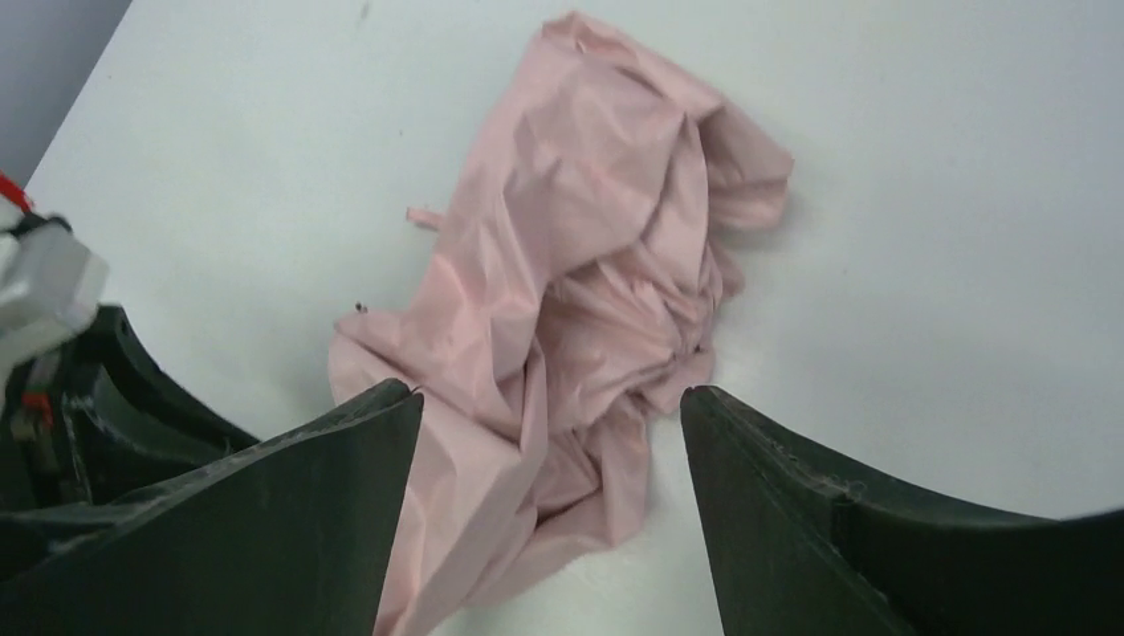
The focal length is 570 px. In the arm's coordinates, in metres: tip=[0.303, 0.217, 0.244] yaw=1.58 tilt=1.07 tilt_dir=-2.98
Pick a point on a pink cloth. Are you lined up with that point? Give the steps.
Pink cloth: at (548, 338)
Spot straight below the gripper: (640, 405)
Offset right in the picture ≈ -0.043 m
Offset up in the picture ≈ 0.034 m
Picture right, in the arm's axes = (cos(yaw), sin(yaw)) = (cos(1.58), sin(1.58)) = (-0.009, 1.000)
Picture up, in the arm's axes = (-sin(yaw), cos(yaw)) = (-1.000, -0.009)
Move = offset right × picture right + offset up × picture up = -0.043 × (-0.009, 1.000) + 0.034 × (-1.000, -0.009) = (-0.034, -0.043) m
Goal = tip + move = (0.303, 0.217) + (-0.034, -0.043) = (0.269, 0.174) m
Length of the move = √((-0.034)² + (-0.043)²) = 0.055 m
Lined up (within 0.02 m)? 0.055 ≥ 0.02, so no
